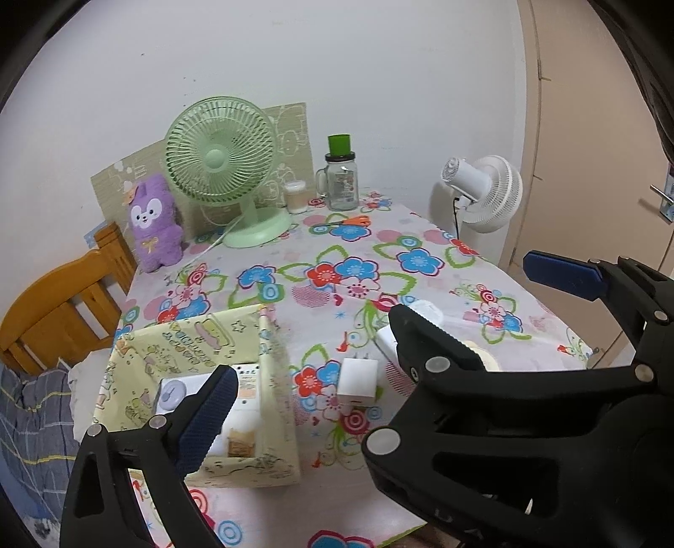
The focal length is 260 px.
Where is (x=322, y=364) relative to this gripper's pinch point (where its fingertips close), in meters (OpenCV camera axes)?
(-0.021, 0.048, 0.170)

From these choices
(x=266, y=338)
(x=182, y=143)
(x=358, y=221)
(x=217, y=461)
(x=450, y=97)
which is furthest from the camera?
(x=450, y=97)

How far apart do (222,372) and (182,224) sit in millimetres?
637

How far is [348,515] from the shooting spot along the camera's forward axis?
6.68 inches

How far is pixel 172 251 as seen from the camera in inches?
19.89

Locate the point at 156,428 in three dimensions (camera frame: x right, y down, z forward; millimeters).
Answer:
(-64, 46, 64)

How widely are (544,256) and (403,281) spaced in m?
0.286

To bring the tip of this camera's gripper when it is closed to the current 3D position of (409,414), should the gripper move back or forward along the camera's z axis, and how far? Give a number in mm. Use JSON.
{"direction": "back", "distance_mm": 70}

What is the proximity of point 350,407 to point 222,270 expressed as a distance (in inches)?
14.36

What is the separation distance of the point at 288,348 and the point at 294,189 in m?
0.429

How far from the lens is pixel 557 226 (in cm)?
87.5

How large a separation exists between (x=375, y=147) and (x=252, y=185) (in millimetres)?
434

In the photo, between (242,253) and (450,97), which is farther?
(450,97)

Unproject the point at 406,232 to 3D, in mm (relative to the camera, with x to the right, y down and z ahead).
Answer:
(138, -130, 517)

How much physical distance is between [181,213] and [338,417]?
0.614m

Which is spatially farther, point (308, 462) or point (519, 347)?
point (519, 347)

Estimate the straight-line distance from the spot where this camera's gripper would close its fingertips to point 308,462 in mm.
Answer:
155

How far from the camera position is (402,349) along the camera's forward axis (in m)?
0.088

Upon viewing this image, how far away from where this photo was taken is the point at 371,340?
32.0cm

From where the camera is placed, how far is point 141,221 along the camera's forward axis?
44.5cm

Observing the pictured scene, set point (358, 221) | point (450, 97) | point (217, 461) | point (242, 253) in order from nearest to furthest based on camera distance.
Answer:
point (217, 461), point (242, 253), point (358, 221), point (450, 97)

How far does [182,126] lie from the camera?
0.312 m

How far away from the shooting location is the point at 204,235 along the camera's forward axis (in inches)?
23.88

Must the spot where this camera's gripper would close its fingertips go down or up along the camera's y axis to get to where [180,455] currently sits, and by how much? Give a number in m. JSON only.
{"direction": "down", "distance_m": 0.017}

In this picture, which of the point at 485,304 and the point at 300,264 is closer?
the point at 485,304

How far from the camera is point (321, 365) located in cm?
30.0

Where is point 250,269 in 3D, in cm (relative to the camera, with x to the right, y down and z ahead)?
(-16.3, -4.5, 45.6)
